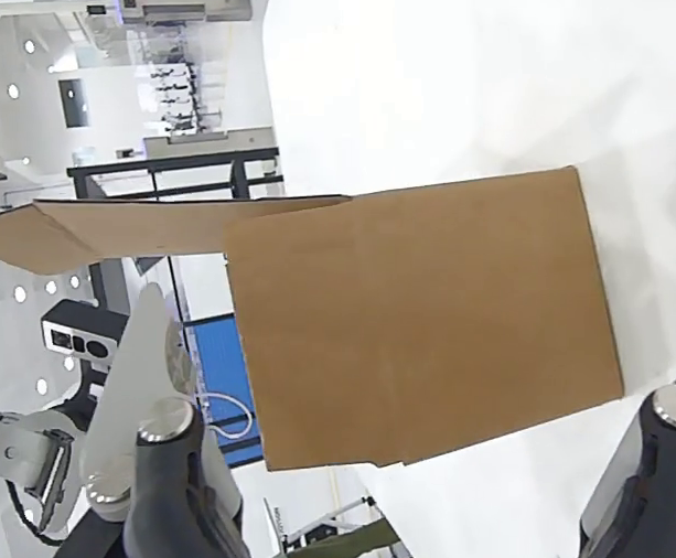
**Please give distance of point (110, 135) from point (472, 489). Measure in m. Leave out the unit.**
5.594

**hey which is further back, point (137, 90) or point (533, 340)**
point (137, 90)

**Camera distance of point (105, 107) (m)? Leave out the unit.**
5.187

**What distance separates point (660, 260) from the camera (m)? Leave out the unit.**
0.139

